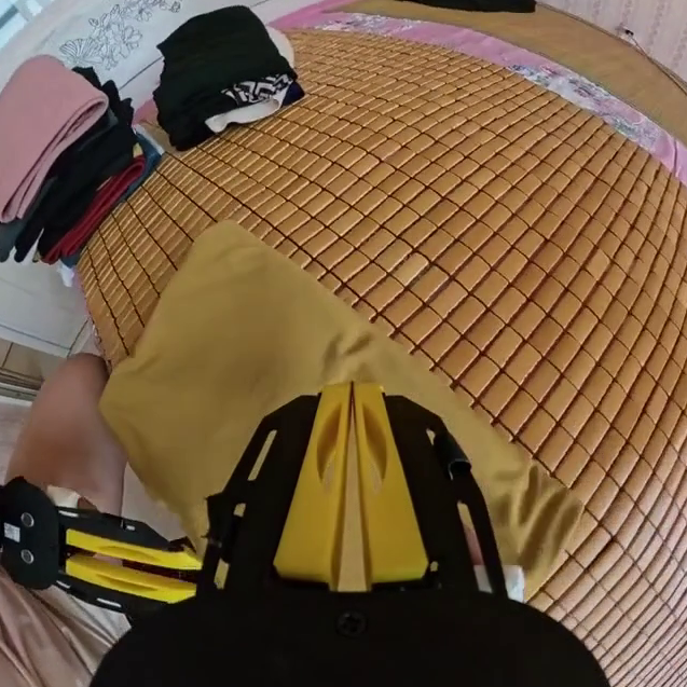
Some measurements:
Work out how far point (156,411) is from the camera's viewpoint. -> ~31.4 cm
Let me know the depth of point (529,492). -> ~21.1 cm
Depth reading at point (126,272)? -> ~41.1 cm
